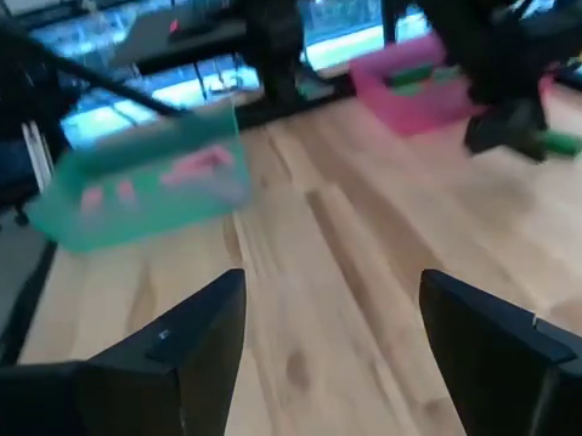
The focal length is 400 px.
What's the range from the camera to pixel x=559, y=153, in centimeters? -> Looking through the camera, pixel x=559, y=153 is about 43.3 centimeters away.
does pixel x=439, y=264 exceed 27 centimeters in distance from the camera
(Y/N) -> Y
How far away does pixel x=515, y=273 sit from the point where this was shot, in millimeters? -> Pixel x=515, y=273 has a depth from the camera of 328 millimeters.
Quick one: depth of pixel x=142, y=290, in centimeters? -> Pixel x=142, y=290 lies at roughly 41.5 centimeters from the camera.
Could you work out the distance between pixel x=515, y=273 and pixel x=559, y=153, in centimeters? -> The real-world distance between pixel x=515, y=273 and pixel x=559, y=153 is approximately 19.6 centimeters.
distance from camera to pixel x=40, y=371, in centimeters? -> The distance from the camera to pixel x=40, y=371 is 3.7 centimeters.
